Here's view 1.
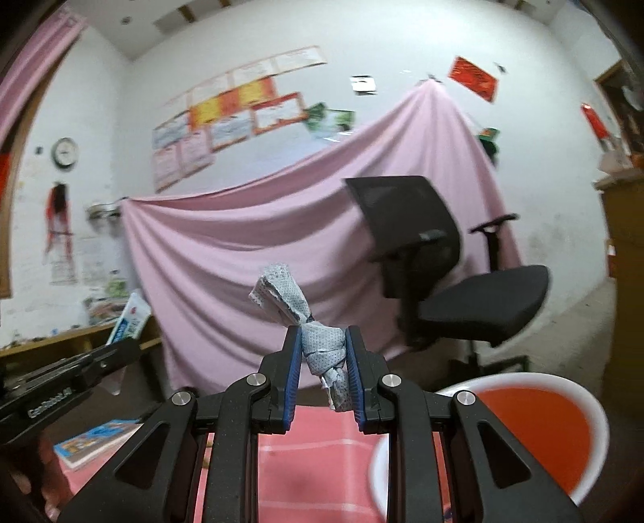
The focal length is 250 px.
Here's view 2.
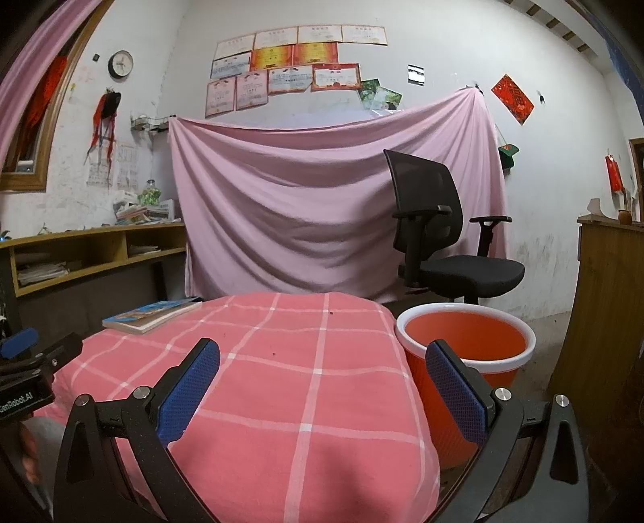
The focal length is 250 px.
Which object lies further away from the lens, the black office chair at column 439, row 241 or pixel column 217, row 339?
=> black office chair at column 439, row 241
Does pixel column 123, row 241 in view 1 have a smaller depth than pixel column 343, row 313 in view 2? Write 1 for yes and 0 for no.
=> 0
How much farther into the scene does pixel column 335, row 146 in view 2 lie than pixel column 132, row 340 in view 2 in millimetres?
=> 854
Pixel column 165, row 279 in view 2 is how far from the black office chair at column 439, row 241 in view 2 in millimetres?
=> 1612
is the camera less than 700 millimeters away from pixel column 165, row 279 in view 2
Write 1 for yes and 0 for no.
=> 0
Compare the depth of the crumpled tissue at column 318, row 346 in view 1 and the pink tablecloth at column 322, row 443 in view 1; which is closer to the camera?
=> crumpled tissue
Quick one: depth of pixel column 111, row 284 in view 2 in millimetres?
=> 973
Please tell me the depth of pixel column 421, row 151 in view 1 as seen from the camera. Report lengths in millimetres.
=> 1001
